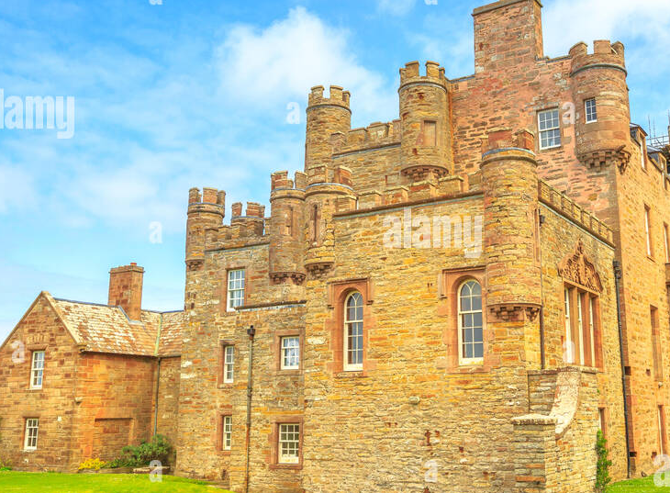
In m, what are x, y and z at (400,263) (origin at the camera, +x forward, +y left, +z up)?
(19.11, -1.93, -0.50)

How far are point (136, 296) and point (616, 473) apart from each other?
94.3 feet

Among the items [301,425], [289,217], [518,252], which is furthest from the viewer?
[289,217]

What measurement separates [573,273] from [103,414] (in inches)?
1012

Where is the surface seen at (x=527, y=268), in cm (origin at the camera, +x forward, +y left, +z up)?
(1691, -506, -57)

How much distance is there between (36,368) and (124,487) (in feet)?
44.5

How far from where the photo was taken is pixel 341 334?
2018cm

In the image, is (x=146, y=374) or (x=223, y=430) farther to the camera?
(x=146, y=374)

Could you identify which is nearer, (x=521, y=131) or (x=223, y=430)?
(x=521, y=131)

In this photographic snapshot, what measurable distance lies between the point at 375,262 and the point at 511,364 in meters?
5.24

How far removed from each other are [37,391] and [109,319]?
5.13 m

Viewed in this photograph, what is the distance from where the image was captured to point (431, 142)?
87.5 ft

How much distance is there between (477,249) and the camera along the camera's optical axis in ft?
58.0

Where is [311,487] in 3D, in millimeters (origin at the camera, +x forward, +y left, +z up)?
(19826, 661, -7188)

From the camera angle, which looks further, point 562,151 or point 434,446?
point 562,151

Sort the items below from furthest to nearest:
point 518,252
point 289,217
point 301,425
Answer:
point 289,217 > point 301,425 > point 518,252

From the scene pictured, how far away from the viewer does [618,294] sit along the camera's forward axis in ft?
78.5

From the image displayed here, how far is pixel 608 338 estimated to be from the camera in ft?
73.6

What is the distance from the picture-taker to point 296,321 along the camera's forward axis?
1008 inches

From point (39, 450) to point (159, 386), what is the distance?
623cm

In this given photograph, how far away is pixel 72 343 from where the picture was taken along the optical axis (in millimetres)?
35204

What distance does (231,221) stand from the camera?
33942 mm

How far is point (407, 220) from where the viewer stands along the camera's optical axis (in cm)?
1925
